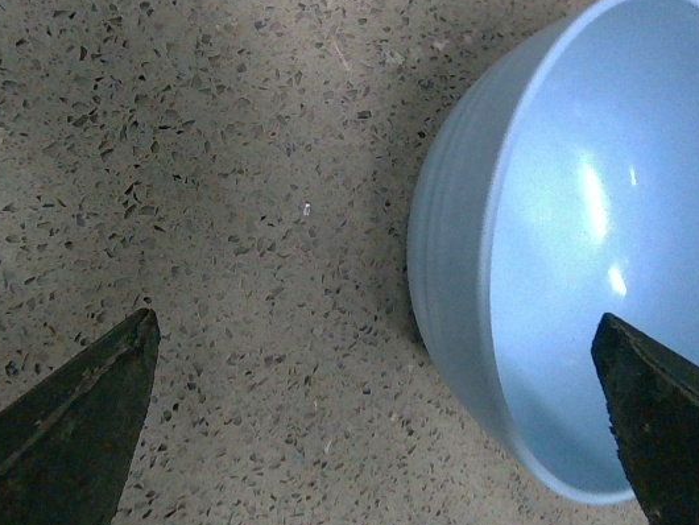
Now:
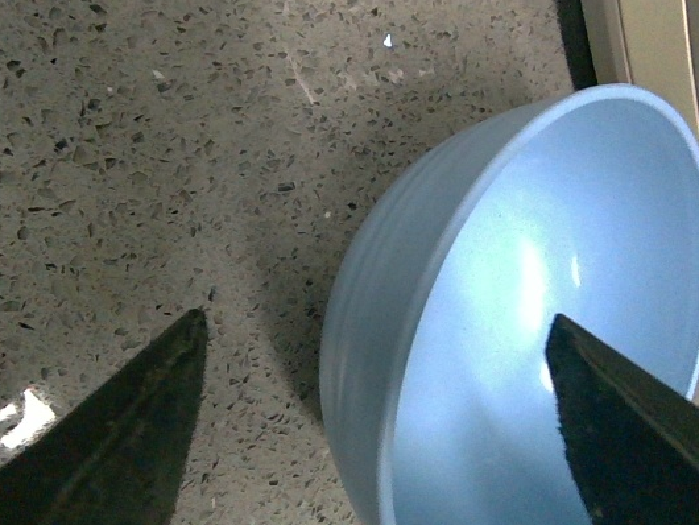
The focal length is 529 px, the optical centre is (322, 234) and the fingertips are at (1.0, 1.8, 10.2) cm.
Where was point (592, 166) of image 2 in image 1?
[634, 73]
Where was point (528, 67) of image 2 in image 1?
[571, 9]
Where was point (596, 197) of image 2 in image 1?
[642, 102]
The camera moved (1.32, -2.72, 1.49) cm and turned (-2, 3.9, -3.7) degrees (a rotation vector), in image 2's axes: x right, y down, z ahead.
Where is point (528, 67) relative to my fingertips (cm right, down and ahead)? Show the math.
Match in image 1: (571, 9)
Lens distortion: small
With the camera's turn undone = (571, 9) rotated by (2, -3.9, 3.7) degrees = (546, 9)
Disparity in y = 9 − 67 = -58 px
Pixels from centre = 9 − 234 = -225 px
Depth = (focal length × move down − pixels from centre × move ahead) ÷ disparity = (529 × (-2.72) − (-225) × 1.49) ÷ (-58) = (-1438.88 − (-335.25)) ÷ (-58) = -1103.63 ÷ (-58) = 19.0 cm
Right of the camera = (x − centre x) × depth ÷ focal length = (528 − 322) × 19.0 ÷ 529 = 7.4 cm
Down from the camera = (y − centre y) × depth ÷ focal length = (67 − 234) × 19.0 ÷ 529 = -6.0 cm
Offset = (right, down, depth) − fingertips = (7.4, -6.0, 19.0) − (1.0, 1.8, 10.2) = (6.4, -7.8, 8.8) cm
Would the fingertips close on that exact spot? no
